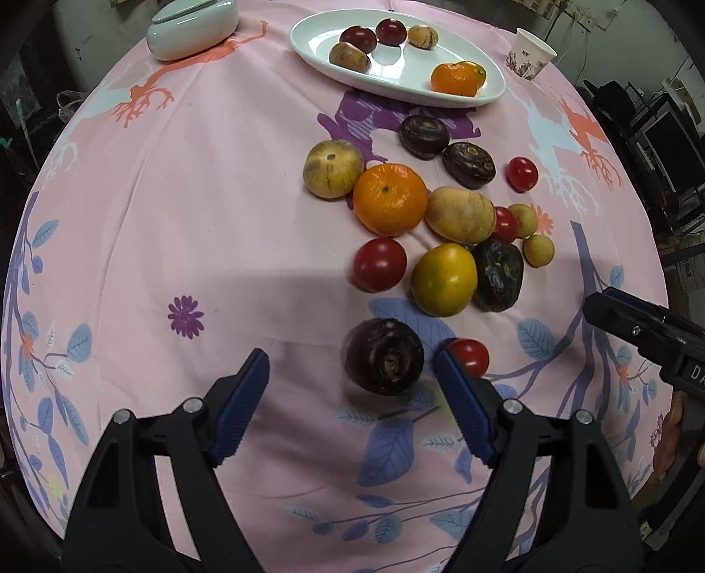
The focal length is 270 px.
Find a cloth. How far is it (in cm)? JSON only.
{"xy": [175, 245], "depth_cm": 15.4}
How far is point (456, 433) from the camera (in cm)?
14.2
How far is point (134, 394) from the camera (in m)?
0.121
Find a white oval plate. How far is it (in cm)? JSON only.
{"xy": [400, 72], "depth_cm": 23.0}
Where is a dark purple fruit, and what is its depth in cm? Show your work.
Location: (385, 353)
Edges: (374, 393), (397, 320)
Size in pixels = √((397 − 374)² + (393 − 320)²) = 77 px
True size ≈ 4.1 cm
Distance from the camera = focal length × true size / size in pixels = 270 × 4.1 / 77 = 14.4 cm
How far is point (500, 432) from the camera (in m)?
0.063
